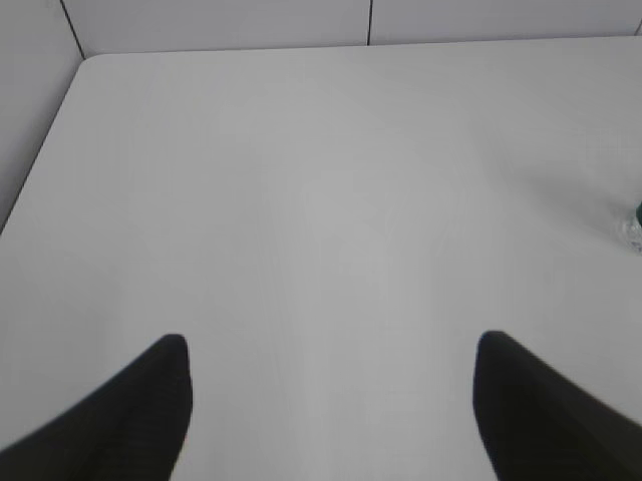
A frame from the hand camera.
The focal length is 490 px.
Out of the spot at pixel (124,108) and the spot at pixel (360,441), the one further from the camera is the spot at pixel (124,108).
The estimated depth of the spot at pixel (536,181) from the camera is 493 mm.
In camera coordinates, the spot at pixel (393,33) has a depth of 660 mm.
The spot at pixel (494,410) is at a depth of 104 mm.
Weighing the spot at pixel (163,190) against the spot at pixel (456,305) for camera distance, the nearer is the spot at pixel (456,305).
Measured in 3D, the distance from the spot at pixel (393,33) to the spot at pixel (456,305) is 413 mm.
